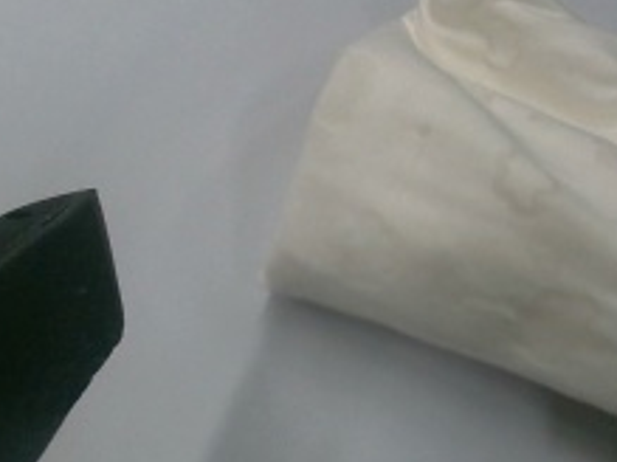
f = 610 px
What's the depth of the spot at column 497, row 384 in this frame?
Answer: Approx. 6.0 in.
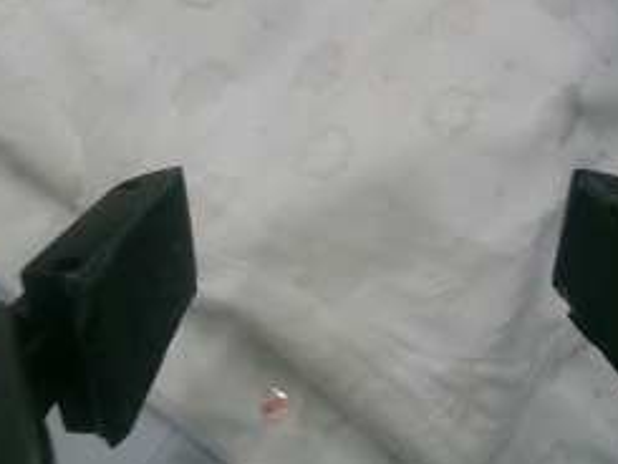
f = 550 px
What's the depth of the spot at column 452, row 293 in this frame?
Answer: Approx. 5.5 in.
